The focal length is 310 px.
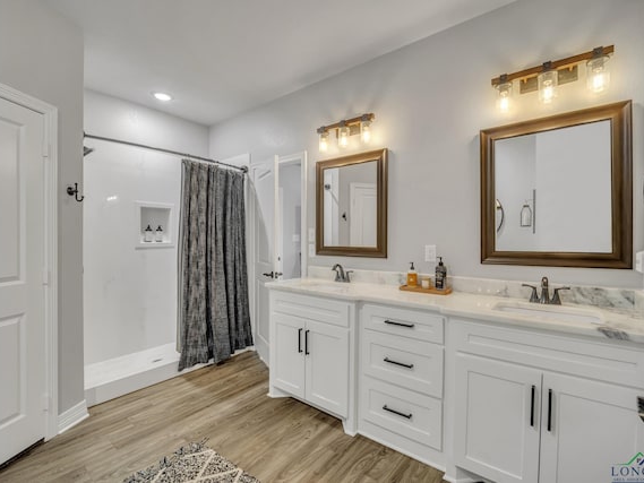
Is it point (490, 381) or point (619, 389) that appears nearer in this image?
point (619, 389)

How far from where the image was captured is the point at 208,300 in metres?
3.19

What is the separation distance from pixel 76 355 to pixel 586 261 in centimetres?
328

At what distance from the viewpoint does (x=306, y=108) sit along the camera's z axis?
9.75 ft

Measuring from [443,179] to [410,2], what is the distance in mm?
1120

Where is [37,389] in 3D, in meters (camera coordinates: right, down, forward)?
(-1.75, 0.91, 1.94)

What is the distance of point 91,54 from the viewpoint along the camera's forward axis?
2.50 meters

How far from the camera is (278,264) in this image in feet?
9.78

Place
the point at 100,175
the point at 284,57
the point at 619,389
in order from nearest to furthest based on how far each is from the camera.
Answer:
the point at 619,389, the point at 284,57, the point at 100,175

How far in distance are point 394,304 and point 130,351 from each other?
9.54 feet

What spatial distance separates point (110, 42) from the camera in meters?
2.35

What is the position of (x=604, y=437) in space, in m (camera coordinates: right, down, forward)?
(1.14, 0.79, 1.22)

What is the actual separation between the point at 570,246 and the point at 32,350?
3237mm

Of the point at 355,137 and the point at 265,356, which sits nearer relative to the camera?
the point at 355,137

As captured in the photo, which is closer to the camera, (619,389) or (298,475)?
(619,389)

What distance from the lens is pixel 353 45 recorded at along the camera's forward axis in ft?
7.73

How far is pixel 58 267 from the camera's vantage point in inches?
81.2

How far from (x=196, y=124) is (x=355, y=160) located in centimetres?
244

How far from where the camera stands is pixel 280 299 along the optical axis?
246cm

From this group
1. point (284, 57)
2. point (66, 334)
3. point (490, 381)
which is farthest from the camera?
point (284, 57)

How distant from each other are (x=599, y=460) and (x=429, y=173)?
174 cm

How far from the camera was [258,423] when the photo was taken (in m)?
2.17

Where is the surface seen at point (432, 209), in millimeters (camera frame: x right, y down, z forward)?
(804, -229, 2216)
